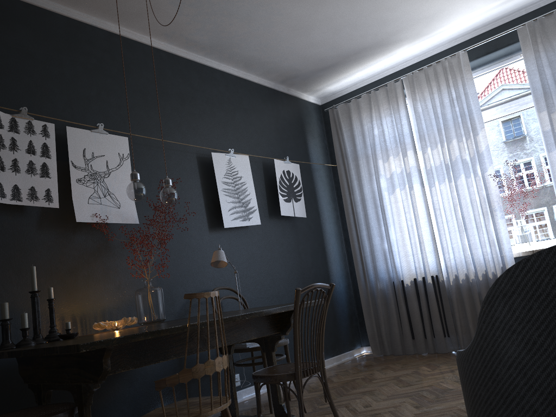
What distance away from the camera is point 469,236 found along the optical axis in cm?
444

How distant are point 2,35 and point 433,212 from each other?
3.81 metres

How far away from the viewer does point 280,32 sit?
416cm

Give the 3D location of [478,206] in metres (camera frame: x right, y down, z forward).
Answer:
(1.84, -0.09, 4.43)

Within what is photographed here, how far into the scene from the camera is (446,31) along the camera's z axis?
15.1 feet

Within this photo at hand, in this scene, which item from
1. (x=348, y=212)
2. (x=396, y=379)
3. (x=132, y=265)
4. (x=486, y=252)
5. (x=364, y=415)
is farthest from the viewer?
(x=348, y=212)

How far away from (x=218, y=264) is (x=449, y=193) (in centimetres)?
248

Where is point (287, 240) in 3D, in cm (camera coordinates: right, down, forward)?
(9, 24, 478)

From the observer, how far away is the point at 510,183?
167 inches

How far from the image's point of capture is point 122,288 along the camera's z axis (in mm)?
3295

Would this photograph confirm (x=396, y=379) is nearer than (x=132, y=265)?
No

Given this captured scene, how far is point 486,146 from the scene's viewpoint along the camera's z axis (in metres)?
4.42

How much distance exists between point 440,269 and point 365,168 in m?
1.33

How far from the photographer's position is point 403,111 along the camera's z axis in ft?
16.3

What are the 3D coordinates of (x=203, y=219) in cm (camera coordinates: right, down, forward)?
(-62, 3, 399)

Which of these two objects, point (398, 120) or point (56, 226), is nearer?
point (56, 226)

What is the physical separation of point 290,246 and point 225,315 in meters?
2.25

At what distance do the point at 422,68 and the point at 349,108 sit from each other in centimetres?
91

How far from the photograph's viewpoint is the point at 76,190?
3096 mm

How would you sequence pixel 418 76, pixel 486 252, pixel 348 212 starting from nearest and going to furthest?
pixel 486 252 < pixel 418 76 < pixel 348 212

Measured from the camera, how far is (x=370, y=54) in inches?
190

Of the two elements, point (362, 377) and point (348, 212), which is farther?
point (348, 212)

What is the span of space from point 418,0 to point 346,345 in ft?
11.2
